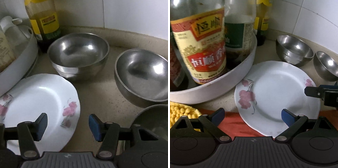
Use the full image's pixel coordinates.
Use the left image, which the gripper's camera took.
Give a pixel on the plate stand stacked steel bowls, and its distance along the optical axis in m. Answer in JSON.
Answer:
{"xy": [78, 55], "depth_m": 0.249}

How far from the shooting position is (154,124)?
146 mm

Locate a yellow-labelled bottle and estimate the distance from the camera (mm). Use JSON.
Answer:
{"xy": [41, 10], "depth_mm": 233}

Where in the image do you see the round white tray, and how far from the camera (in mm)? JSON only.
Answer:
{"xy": [6, 77], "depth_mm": 210}

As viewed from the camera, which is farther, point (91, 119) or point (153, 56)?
point (153, 56)

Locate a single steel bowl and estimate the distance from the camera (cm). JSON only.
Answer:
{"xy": [147, 75], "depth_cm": 20.7}

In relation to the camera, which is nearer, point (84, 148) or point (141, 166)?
point (141, 166)

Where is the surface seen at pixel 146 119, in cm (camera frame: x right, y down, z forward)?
(8.1, 4.4, 14.6)

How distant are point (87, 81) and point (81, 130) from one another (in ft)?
0.32

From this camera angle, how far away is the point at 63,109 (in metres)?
0.18

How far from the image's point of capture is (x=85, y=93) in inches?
8.94

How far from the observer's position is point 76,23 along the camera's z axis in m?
0.32

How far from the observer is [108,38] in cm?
30.7

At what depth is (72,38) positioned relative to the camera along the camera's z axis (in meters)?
0.25

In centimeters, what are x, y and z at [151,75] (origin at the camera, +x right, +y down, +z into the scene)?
(12.0, -1.5, 20.4)

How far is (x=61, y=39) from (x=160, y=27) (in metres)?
0.24

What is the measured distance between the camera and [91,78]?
0.816 ft

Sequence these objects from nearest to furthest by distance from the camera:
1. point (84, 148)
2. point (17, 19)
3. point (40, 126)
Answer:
point (40, 126) < point (84, 148) < point (17, 19)

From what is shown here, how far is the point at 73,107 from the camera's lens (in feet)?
0.58

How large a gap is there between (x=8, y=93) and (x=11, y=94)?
0.01m

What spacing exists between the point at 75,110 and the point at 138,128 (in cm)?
10.4
